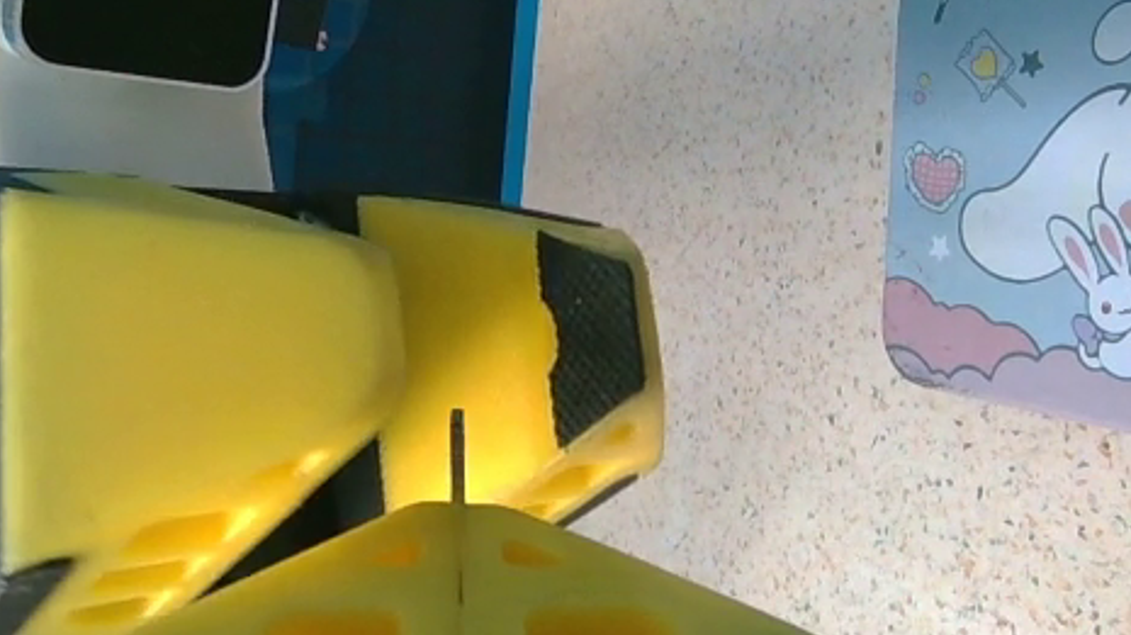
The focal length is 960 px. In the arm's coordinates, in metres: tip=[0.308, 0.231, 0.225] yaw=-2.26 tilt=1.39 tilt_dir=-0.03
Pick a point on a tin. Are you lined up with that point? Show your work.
Tin: at (1078, 142)
Spot straight below the gripper: (462, 550)
Offset right in the image ≈ -0.031 m (as if seen from straight overhead; perspective puts the point's pixel right of the landing spot)
Offset up in the image ≈ 0.081 m
Image right, in the arm's axes = (cos(yaw), sin(yaw)) = (cos(-2.26), sin(-2.26)) = (-0.636, -0.772)
Image up, in the arm's axes = (-sin(yaw), cos(yaw)) = (0.772, -0.636)
Move = offset right · image right + offset up · image up = -0.031 · (-0.636, -0.772) + 0.081 · (0.772, -0.636) = (0.082, -0.028) m
Target = tip + move = (0.308, 0.231) + (0.082, -0.028) = (0.390, 0.203) m
Length of the move = √(0.082² + (-0.028)²) = 0.087 m
Lined up (within 0.02 m)? 0.087 ≥ 0.02, so no
